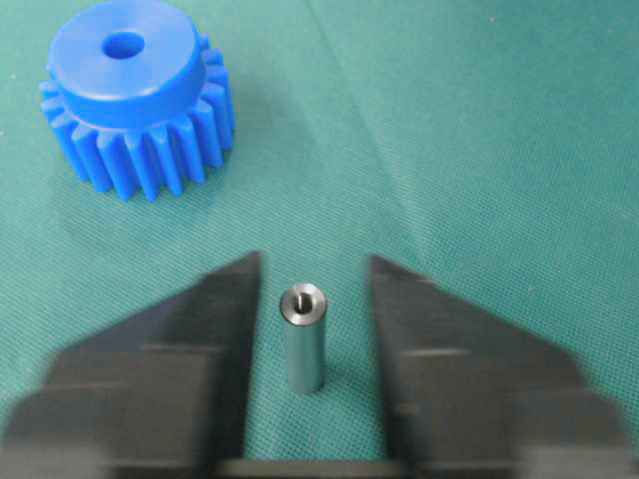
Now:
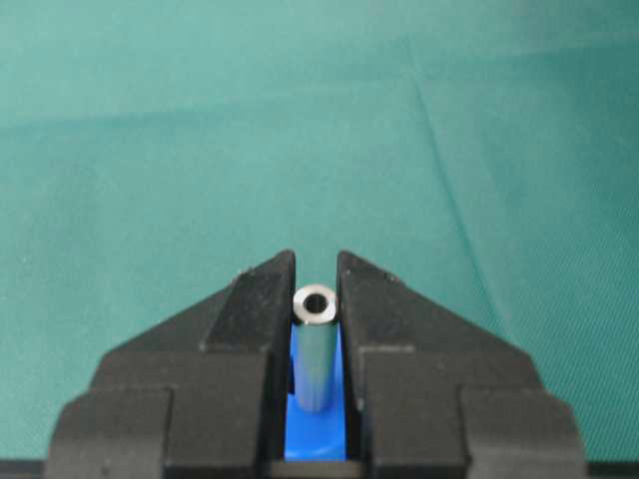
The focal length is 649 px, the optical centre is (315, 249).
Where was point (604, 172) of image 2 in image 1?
out of view
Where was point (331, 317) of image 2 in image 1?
moved
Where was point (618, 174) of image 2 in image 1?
out of view
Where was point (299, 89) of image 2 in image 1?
out of view
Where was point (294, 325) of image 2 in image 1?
moved
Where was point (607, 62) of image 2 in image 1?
out of view
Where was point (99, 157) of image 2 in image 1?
out of view
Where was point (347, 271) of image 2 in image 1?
on the gripper
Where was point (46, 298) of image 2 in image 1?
out of view
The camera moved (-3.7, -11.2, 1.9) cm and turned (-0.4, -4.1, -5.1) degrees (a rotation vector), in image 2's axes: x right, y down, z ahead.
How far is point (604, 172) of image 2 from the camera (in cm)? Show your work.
Match in image 1: out of view, so can't triangulate
Estimated depth ≈ 29.3 cm
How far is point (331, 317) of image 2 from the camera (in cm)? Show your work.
Match in image 1: it moved, so can't triangulate
Estimated depth ≈ 14.1 cm
